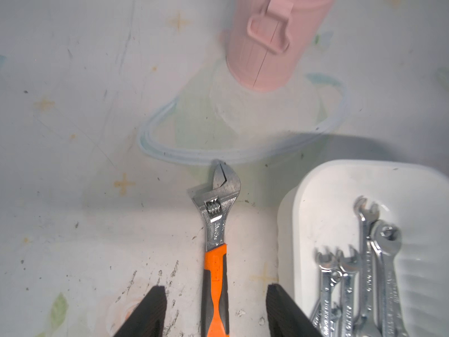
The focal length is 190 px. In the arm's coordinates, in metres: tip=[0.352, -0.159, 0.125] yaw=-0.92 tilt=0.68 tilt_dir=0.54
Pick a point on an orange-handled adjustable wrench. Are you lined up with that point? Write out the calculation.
Orange-handled adjustable wrench: pixel (214, 277)
Where the gripper would land, going straight down: (207, 251)
Offset right in the image ≈ 0.007 m
Offset up in the image ≈ -0.023 m
Image right, in the arm's axes = (cos(yaw), sin(yaw)) = (cos(-0.92), sin(-0.92)) = (0.606, -0.796)
Image up, in the arm's axes = (-sin(yaw), cos(yaw)) = (0.796, 0.606)
Move = offset right × image right + offset up × image up = 0.007 × (0.606, -0.796) + (-0.023) × (0.796, 0.606) = (-0.014, -0.020) m
Target = tip + move = (0.352, -0.159) + (-0.014, -0.020) = (0.338, -0.179) m
Length of the move = √((-0.014)² + (-0.020)²) = 0.024 m
Lined up (within 0.02 m)? 0.024 ≥ 0.02, so no
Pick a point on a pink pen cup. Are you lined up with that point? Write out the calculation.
Pink pen cup: pixel (264, 43)
Where the gripper would land, going straight down: (207, 251)
Offset right in the image ≈ 0.050 m
Offset up in the image ≈ 0.183 m
Image right, in the arm's axes = (cos(yaw), sin(yaw)) = (cos(-0.92), sin(-0.92)) = (0.606, -0.796)
Image up, in the arm's axes = (-sin(yaw), cos(yaw)) = (0.796, 0.606)
Move = offset right × image right + offset up × image up = 0.050 × (0.606, -0.796) + 0.183 × (0.796, 0.606) = (0.176, 0.071) m
Target = tip + move = (0.352, -0.159) + (0.176, 0.071) = (0.528, -0.088) m
Length of the move = √(0.176² + 0.071²) = 0.190 m
Lined up (within 0.02 m)? 0.190 ≥ 0.02, so no
